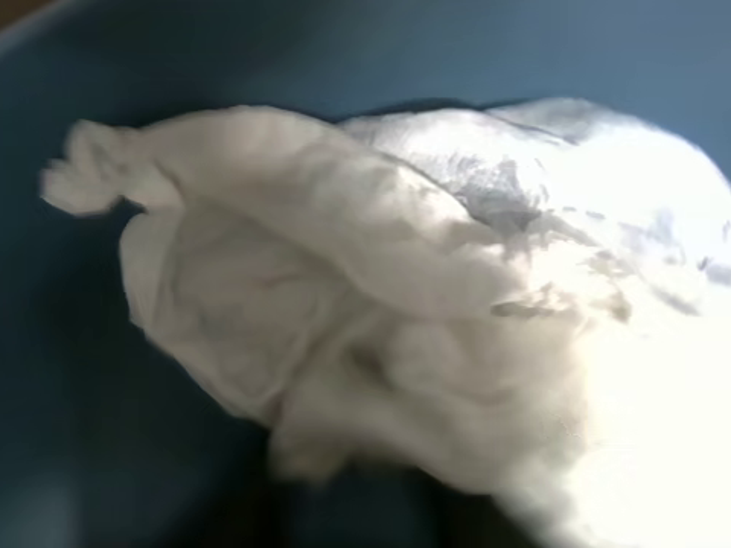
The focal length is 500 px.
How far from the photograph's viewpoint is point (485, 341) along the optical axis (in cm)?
8.7

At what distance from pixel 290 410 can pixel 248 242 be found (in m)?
0.031

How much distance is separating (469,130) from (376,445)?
6.0 cm

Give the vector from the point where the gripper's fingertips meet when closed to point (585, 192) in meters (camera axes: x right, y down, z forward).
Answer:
(0.046, -0.049, 0.001)

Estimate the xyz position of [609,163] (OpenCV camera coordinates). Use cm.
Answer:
(4.8, -2.2, 9.8)

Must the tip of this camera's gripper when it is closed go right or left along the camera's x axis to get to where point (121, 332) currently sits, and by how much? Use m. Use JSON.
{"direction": "left", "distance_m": 0.044}

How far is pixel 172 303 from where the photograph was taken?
92mm

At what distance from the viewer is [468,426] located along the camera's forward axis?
8.4 cm

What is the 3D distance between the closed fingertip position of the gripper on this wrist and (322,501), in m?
0.013

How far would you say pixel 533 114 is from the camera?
9.9cm

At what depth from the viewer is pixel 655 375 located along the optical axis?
0.093 metres

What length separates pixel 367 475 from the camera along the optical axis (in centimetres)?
8.5

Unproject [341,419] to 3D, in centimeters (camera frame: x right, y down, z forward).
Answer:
(-0.4, 2.5, 8.6)

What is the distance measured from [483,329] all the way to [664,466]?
0.045 meters

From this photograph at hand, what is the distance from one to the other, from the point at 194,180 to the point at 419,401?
0.056 m

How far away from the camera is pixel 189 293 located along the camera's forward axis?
92 millimetres

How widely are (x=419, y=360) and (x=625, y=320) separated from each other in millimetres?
40

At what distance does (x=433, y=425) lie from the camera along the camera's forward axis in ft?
0.276

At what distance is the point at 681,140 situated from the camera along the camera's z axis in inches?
4.04

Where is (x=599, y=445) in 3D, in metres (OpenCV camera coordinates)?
(0.041, 0.030, 0.088)

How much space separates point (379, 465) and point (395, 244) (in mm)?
38
